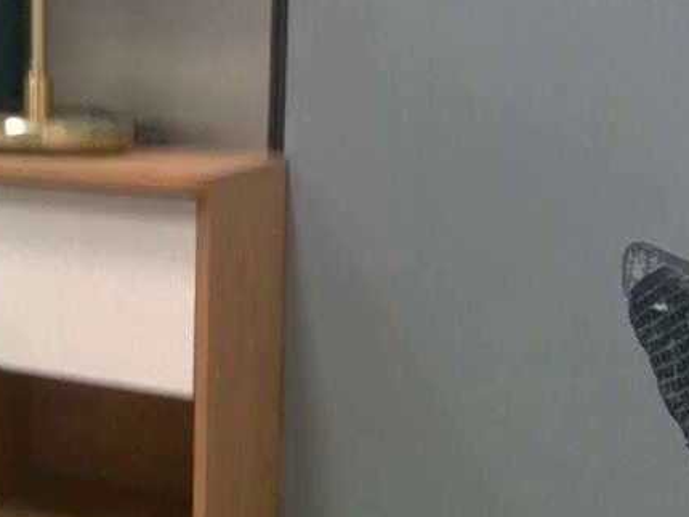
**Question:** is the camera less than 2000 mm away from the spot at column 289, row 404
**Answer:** yes

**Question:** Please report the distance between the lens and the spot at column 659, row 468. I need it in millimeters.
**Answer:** Looking through the camera, the spot at column 659, row 468 is about 930 mm away.

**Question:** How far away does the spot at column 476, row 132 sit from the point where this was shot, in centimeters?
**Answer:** Measured from the camera, the spot at column 476, row 132 is 92.9 cm away.

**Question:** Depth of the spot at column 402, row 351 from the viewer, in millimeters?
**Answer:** The z-distance from the camera to the spot at column 402, row 351 is 988 mm.

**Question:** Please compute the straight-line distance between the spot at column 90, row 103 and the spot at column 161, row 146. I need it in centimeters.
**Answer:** The distance separating the spot at column 90, row 103 and the spot at column 161, row 146 is roughly 11.2 cm.

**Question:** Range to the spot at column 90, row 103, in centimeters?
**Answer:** The estimated depth of the spot at column 90, row 103 from the camera is 102.8 cm.

